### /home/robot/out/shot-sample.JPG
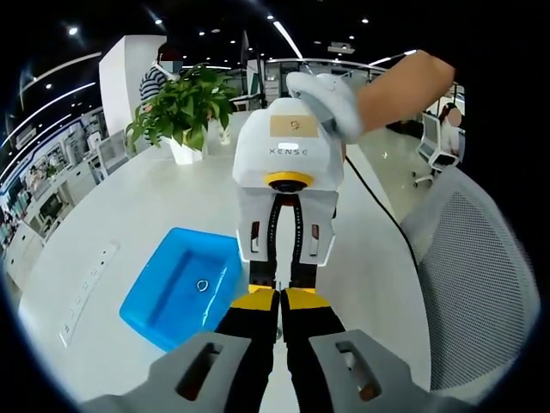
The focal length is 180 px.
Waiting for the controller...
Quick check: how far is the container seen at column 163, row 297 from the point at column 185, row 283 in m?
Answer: 0.042 m.
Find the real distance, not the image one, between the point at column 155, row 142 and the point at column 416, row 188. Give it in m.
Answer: 2.525 m.
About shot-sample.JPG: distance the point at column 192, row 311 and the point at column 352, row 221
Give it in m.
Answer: 0.307 m.
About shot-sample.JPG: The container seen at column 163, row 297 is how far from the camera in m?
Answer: 0.202 m.
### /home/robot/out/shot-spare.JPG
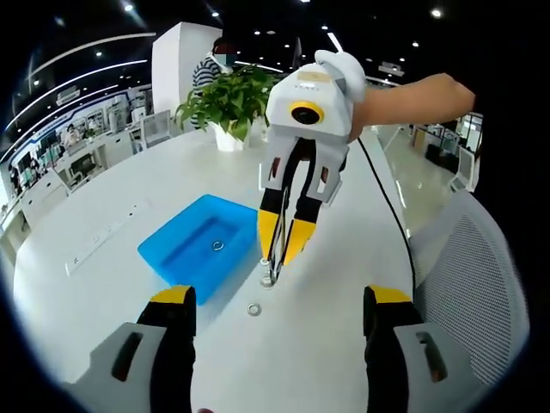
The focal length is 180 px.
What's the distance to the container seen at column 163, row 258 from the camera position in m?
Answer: 0.242 m.
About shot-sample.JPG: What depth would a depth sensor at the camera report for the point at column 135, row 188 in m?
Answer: 0.481 m.
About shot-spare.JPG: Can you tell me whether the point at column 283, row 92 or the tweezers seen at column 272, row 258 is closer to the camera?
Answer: The point at column 283, row 92.
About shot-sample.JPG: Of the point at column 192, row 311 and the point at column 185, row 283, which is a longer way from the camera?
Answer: The point at column 185, row 283.
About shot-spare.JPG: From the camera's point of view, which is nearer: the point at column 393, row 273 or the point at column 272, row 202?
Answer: The point at column 272, row 202.
